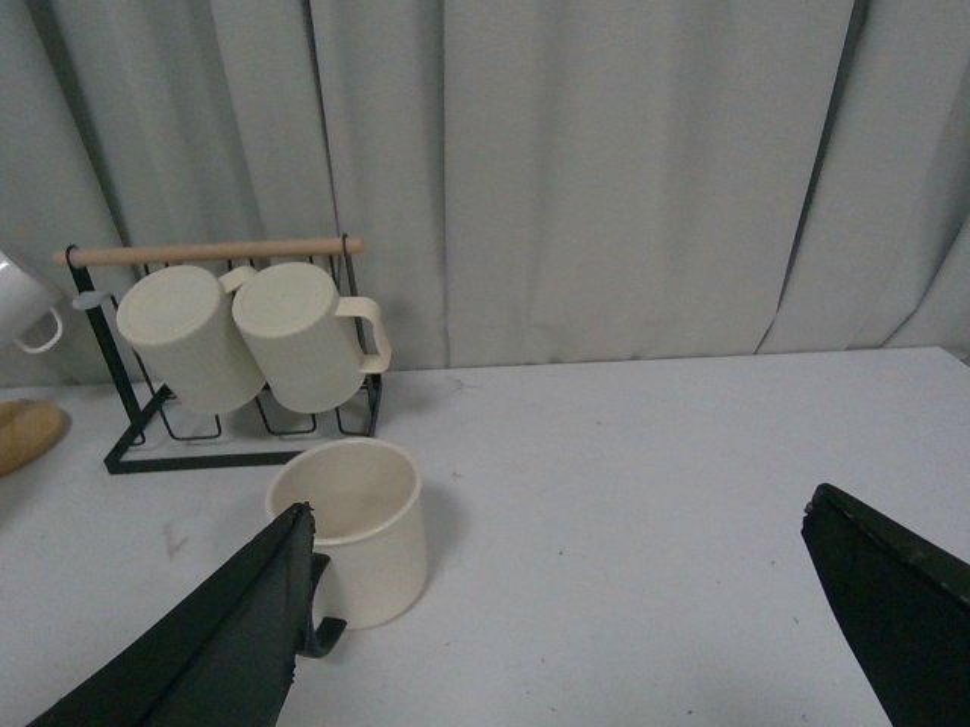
What distance separates the small white mug at (291,314) from the camera?
427 millimetres.
What is the distance between the small white mug at (291,314) and the cup at (358,483), measured point to point?
129 millimetres.
Quick one: is the small white mug at (291,314) under 45 millimetres wide?
No.
Please report the distance between the lens and the cup at (358,483).
428 millimetres.
